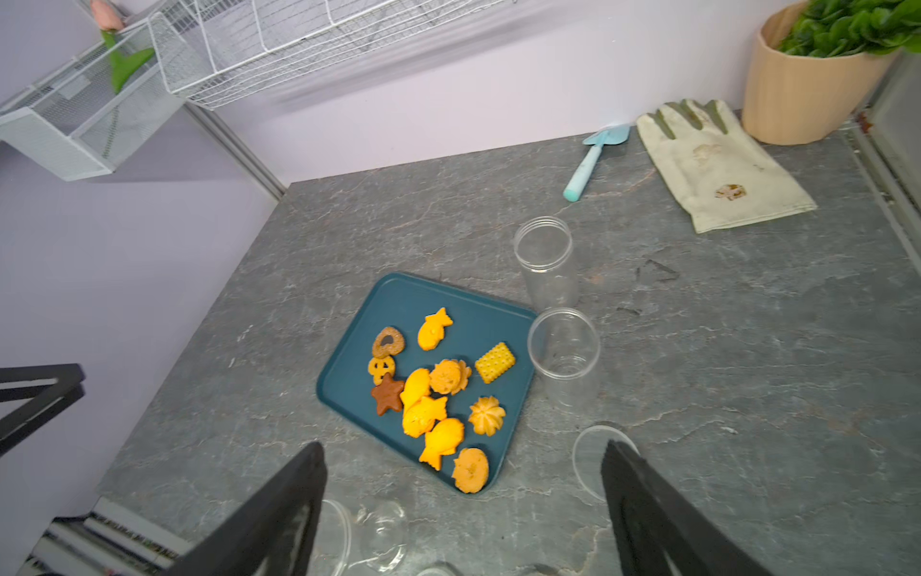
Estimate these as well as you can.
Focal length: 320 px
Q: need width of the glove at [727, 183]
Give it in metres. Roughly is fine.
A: 0.13 metres
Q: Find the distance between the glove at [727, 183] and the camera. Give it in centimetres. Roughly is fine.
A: 45 centimetres
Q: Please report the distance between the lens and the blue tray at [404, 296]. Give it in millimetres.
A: 548 millimetres
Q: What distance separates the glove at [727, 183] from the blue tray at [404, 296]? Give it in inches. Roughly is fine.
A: 20 inches
